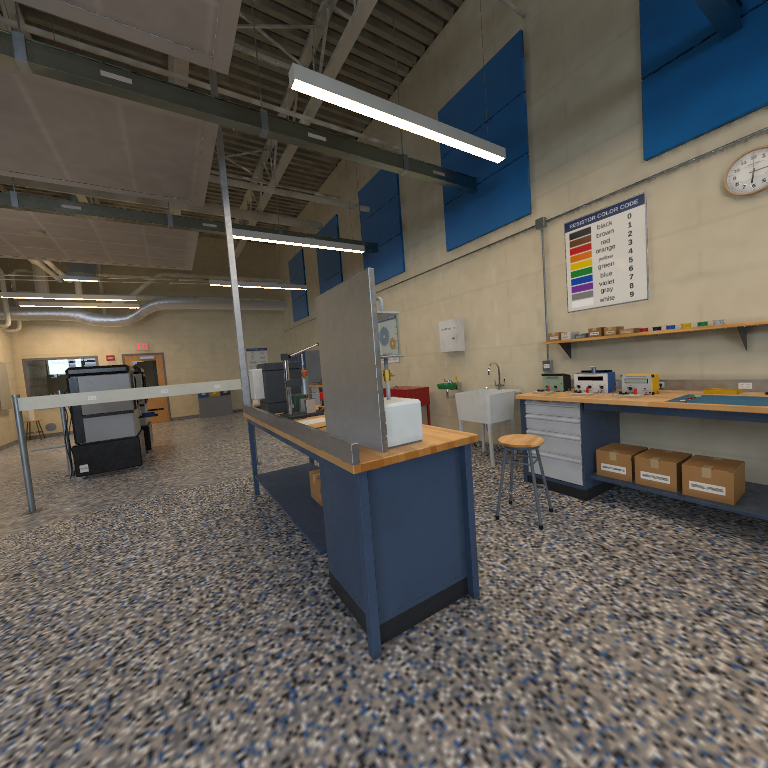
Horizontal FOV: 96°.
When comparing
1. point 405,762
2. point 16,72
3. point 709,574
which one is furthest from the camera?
point 16,72

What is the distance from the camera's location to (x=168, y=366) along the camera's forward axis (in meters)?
10.538

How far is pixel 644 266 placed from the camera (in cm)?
298.1

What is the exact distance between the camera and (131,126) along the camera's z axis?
10.297ft

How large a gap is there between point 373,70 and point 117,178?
13.219 feet

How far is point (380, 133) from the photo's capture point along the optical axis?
6.129 m

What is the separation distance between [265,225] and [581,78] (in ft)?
30.858

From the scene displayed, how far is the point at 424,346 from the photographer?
5.668 m

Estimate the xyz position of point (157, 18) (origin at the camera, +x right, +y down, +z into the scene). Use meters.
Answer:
(-1.474, -2.379, 2.218)

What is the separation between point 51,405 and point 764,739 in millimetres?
5606

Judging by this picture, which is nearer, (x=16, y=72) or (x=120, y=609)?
(x=120, y=609)

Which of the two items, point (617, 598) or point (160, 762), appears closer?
point (160, 762)

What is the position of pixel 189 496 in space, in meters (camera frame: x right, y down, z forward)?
(-2.164, 1.252, 3.790)

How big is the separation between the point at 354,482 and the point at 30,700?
1655 millimetres

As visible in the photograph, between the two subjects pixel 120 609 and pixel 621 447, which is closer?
pixel 120 609

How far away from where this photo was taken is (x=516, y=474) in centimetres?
369.5

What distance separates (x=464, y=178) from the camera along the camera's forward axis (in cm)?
426.2

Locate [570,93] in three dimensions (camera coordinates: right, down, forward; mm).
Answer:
(1842, -2870, 3365)

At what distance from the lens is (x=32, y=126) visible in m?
3.048

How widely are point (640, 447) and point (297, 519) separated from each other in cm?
284.6

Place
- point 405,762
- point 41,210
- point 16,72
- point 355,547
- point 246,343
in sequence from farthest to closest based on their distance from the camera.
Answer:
point 246,343 → point 41,210 → point 16,72 → point 355,547 → point 405,762

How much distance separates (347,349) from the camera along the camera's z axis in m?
1.791

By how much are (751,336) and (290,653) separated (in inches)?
142.49
